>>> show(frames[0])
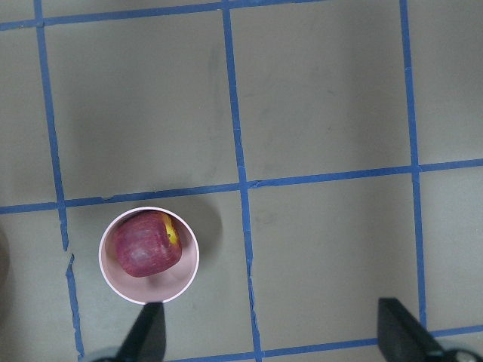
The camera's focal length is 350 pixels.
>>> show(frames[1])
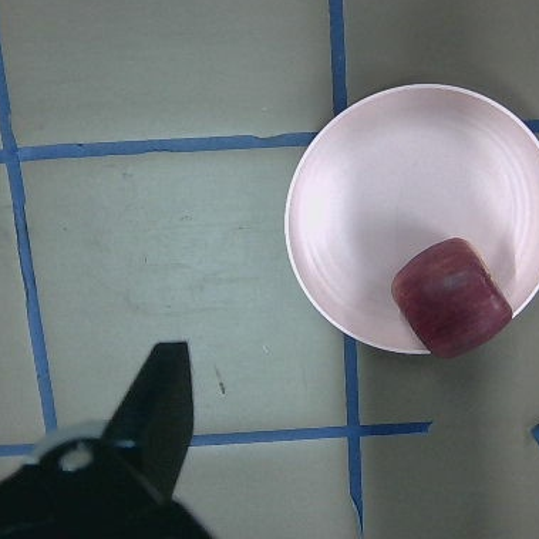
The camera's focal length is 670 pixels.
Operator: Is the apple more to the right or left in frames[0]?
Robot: Left.
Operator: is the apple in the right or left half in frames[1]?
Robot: Right.
